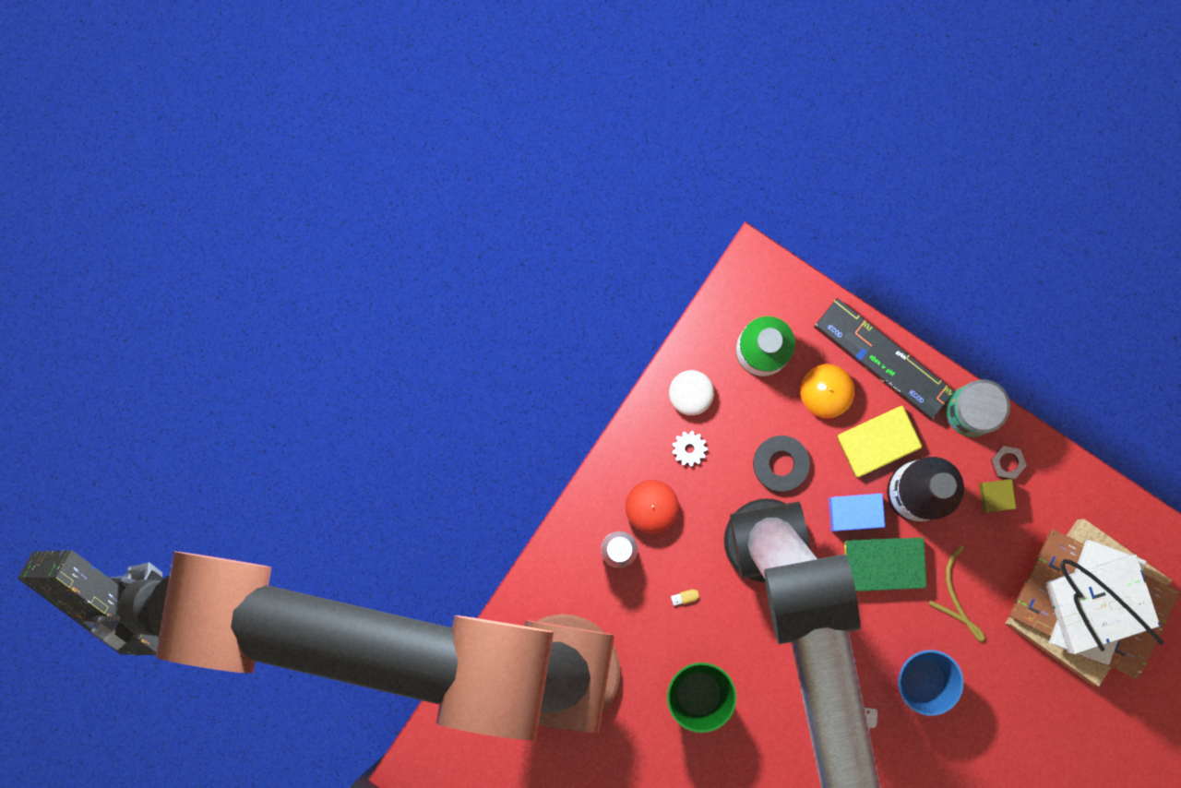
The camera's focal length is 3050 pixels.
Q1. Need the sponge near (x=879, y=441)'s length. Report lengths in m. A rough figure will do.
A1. Around 0.1 m

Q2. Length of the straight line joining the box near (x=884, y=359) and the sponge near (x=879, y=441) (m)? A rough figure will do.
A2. Around 0.1 m

